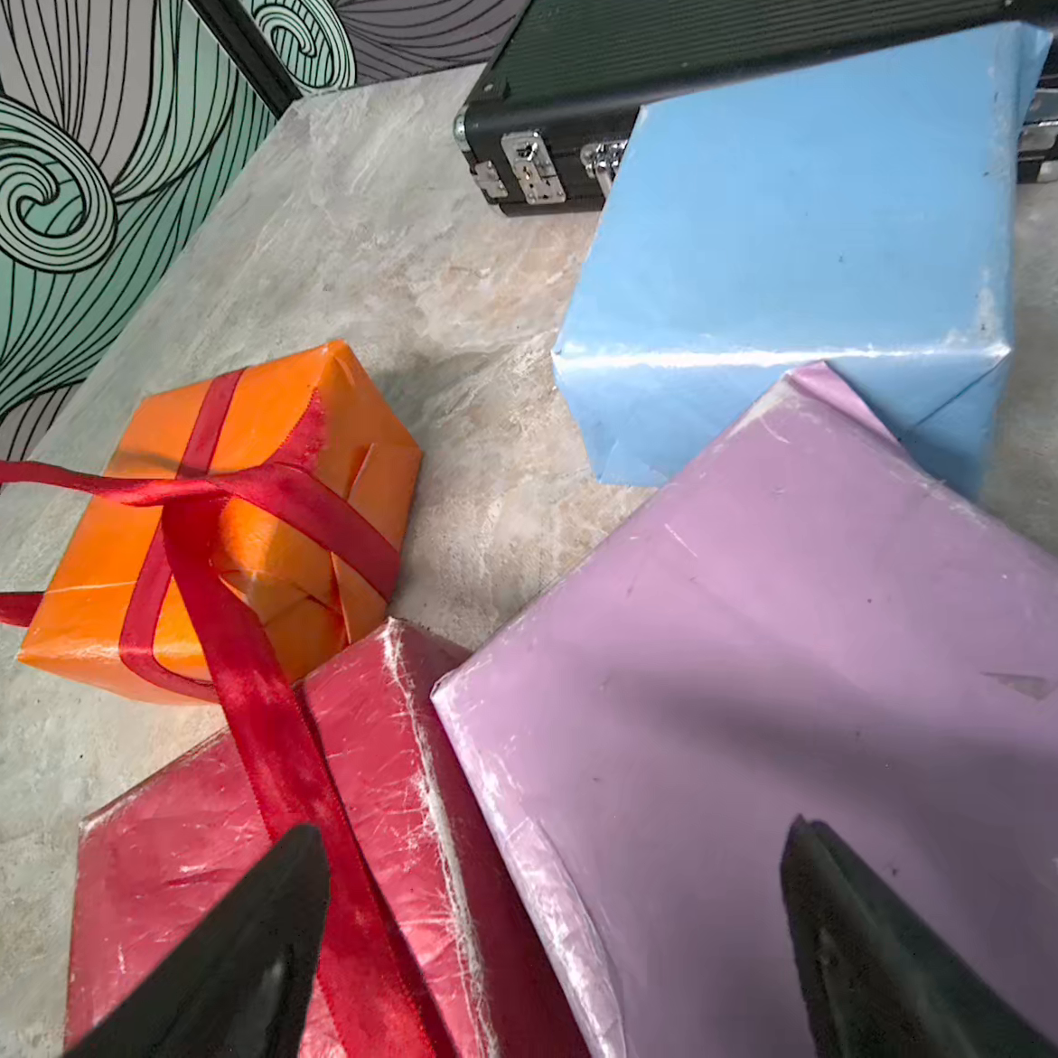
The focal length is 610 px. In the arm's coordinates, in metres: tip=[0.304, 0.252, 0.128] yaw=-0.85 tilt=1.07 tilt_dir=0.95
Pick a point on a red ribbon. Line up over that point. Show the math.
Red ribbon: at (382, 1006)
Going straight down, the gripper lands at: (625, 876)
Gap right in the picture ≈ -0.059 m
Gap up in the picture ≈ -0.024 m
Picture right, in the arm's axes = (cos(yaw), sin(yaw)) = (cos(-0.85), sin(-0.85)) = (0.660, -0.751)
Picture up, in the arm's axes = (-sin(yaw), cos(yaw)) = (0.751, 0.660)
Move = gap right · picture right + gap up · picture up = -0.059 · (0.660, -0.751) + (-0.024) · (0.751, 0.660) = (-0.057, 0.028) m
New position = tip + move = (0.304, 0.252) + (-0.057, 0.028) = (0.247, 0.280) m
Distance to move = √((-0.057)² + 0.028²) = 0.064 m
Already lined up (within 0.02 m)? 0.064 ≥ 0.02, so no
